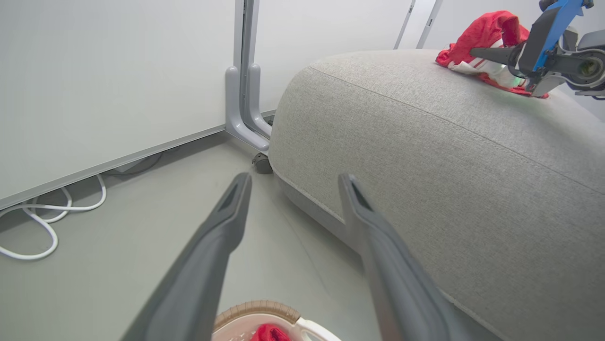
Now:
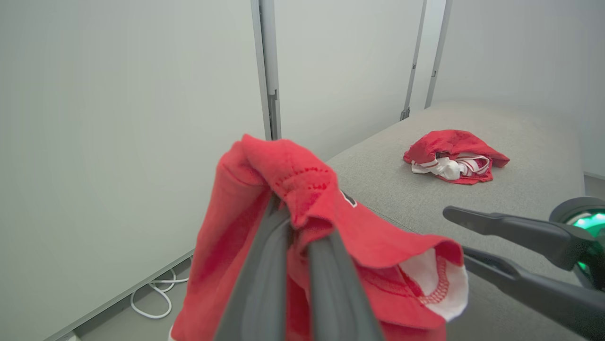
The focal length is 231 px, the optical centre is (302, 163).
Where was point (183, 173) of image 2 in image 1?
[86, 19]
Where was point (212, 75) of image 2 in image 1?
out of view
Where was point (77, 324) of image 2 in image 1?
out of view
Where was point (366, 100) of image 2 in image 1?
[359, 25]
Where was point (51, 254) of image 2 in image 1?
out of view
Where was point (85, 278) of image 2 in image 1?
out of view
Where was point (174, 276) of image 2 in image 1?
[68, 201]
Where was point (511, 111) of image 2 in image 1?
hidden
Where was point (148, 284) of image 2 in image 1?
[22, 208]
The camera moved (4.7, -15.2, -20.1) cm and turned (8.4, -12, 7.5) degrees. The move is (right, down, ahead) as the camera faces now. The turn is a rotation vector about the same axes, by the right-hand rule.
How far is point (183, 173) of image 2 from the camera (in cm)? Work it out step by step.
Same point in image 1: (86, 19)
Lens distortion: too large to triangulate
Depth: about 62.7 cm
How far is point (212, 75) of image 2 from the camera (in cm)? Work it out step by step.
Same point in image 1: out of view, so can't triangulate
Depth: about 59.9 cm
